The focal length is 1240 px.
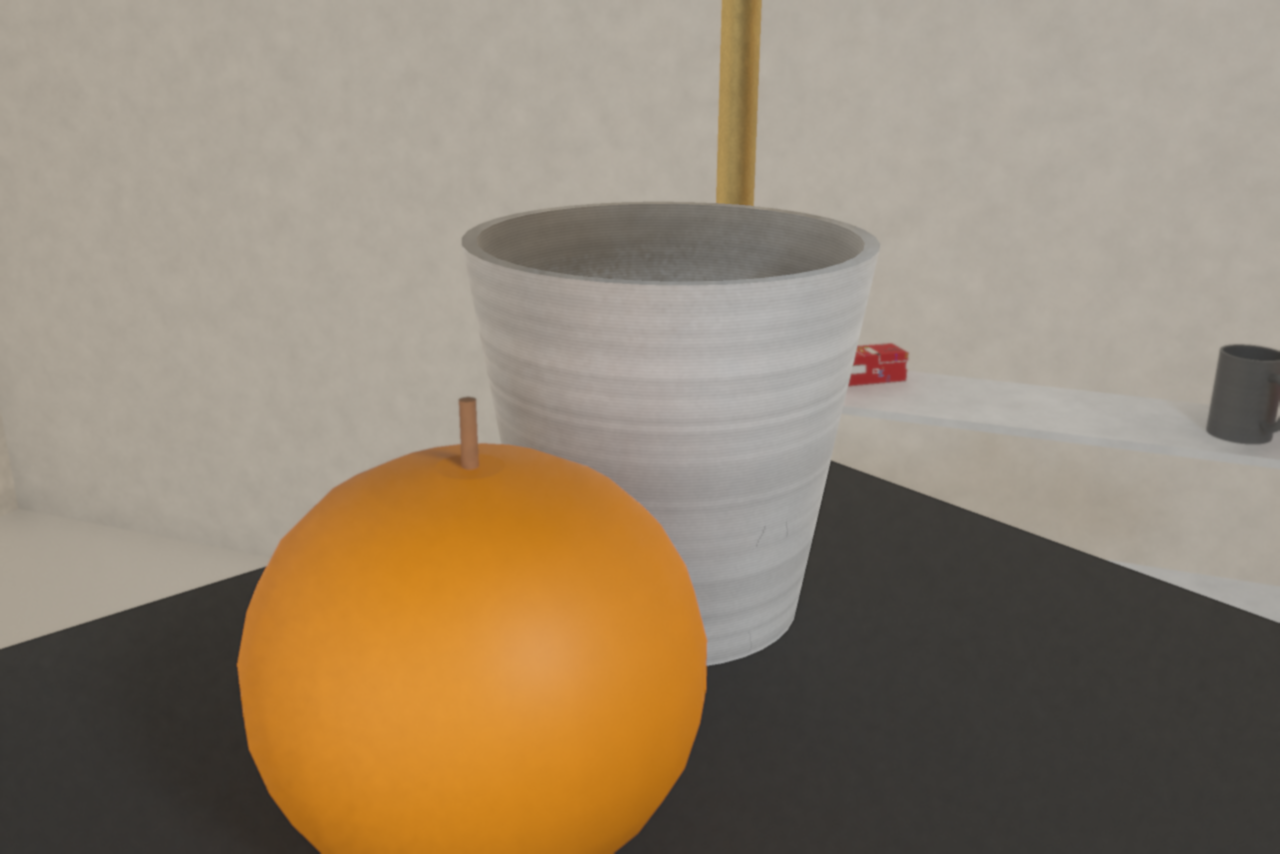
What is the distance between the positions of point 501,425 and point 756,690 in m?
0.073

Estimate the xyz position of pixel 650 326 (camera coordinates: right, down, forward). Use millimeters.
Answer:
(2, -17, 214)

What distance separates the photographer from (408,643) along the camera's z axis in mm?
157

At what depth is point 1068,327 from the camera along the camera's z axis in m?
2.376

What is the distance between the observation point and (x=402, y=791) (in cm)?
15.7

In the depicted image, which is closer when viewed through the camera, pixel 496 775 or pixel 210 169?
pixel 496 775

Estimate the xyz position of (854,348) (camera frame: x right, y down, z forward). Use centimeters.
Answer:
(4.2, -1.5, 24.3)

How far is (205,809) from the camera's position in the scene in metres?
0.207

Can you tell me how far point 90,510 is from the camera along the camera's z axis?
3.480 m

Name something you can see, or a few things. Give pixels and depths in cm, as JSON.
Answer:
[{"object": "cup", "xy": [683, 375], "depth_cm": 21.8}]

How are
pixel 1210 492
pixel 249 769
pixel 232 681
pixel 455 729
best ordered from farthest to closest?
1. pixel 1210 492
2. pixel 232 681
3. pixel 249 769
4. pixel 455 729

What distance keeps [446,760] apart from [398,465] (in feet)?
0.153

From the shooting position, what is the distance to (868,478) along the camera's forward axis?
34.5 cm

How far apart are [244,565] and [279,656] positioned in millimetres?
3257

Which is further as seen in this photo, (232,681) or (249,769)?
(232,681)

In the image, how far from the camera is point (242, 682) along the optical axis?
17.4 cm

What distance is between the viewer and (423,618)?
0.158 meters

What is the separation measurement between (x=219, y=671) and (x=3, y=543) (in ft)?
11.591
